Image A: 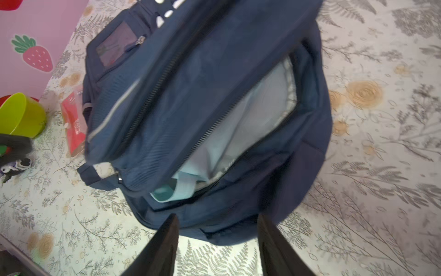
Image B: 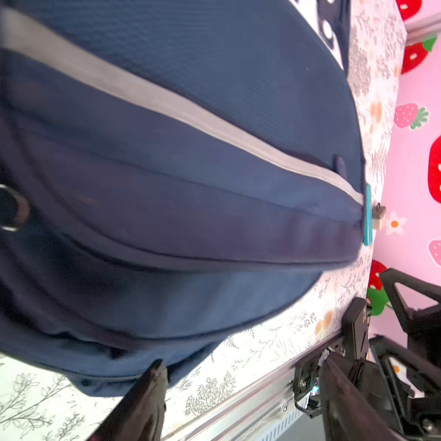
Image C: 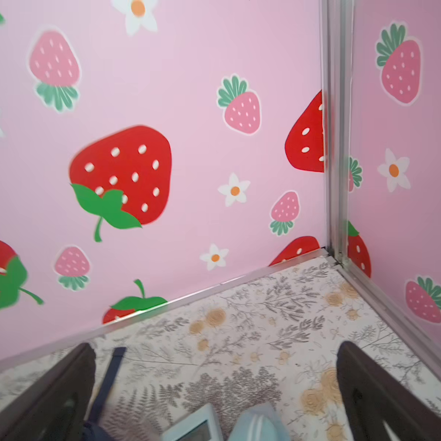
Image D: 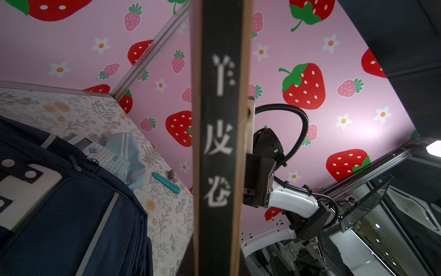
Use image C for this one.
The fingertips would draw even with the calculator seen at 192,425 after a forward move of 0.105 meters.
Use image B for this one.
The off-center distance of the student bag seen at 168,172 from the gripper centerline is 0.029 meters left.
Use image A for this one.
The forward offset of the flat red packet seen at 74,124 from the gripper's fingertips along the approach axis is 0.257 meters.
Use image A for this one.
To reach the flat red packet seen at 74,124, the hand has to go left.
